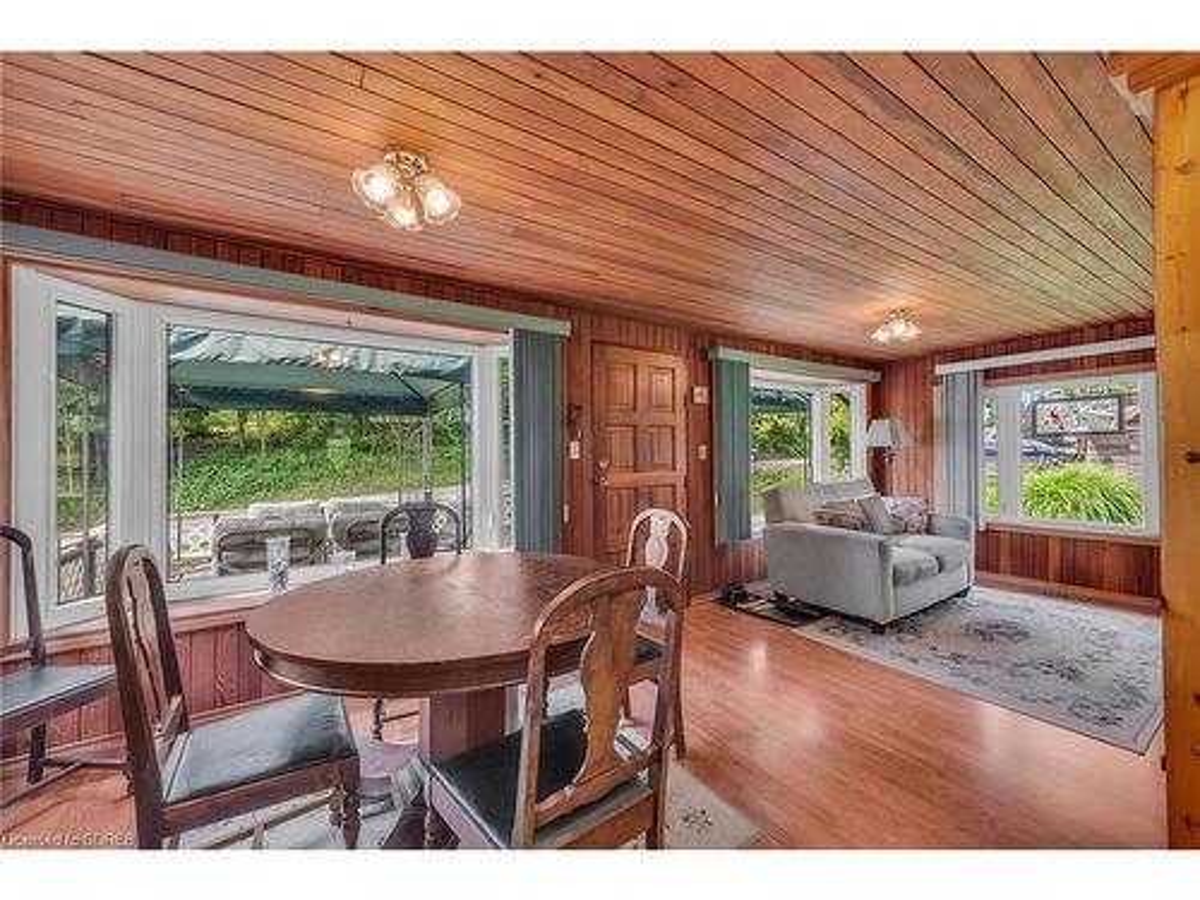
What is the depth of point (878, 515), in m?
3.83
